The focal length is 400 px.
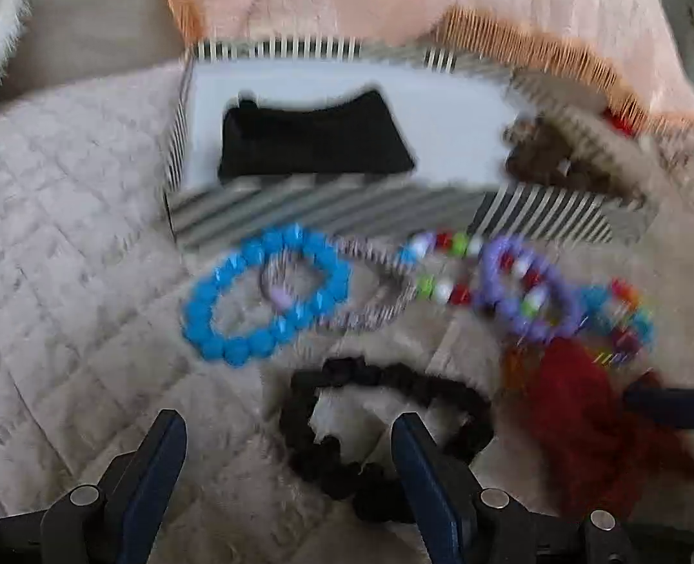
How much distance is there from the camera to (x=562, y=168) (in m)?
0.270

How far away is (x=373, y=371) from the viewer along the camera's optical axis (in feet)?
0.460

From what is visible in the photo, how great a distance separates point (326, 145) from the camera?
0.625 ft

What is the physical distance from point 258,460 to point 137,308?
0.083 metres

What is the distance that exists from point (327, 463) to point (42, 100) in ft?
1.421

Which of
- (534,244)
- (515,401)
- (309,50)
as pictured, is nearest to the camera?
(515,401)

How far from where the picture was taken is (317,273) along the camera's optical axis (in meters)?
0.178

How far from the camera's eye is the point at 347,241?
189 mm

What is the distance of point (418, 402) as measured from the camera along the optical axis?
5.59 inches

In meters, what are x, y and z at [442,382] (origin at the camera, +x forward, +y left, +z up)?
(0.139, -0.035, -0.036)

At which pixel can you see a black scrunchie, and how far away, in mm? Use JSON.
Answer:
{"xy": [375, 432], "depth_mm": 132}

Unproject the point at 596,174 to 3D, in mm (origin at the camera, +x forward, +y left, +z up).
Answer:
(256, -194, 86)

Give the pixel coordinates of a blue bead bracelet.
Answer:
[267,293]

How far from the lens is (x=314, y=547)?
10.0 centimetres

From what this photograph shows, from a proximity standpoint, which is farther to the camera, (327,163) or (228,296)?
(327,163)

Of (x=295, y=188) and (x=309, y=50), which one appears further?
(x=309, y=50)

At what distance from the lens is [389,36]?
1.248 ft

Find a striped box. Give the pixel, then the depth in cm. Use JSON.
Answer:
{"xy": [356, 213], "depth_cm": 17.9}

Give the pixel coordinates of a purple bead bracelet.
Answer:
(530,290)

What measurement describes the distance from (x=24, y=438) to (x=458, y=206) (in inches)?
8.40

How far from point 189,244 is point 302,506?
12.2 centimetres
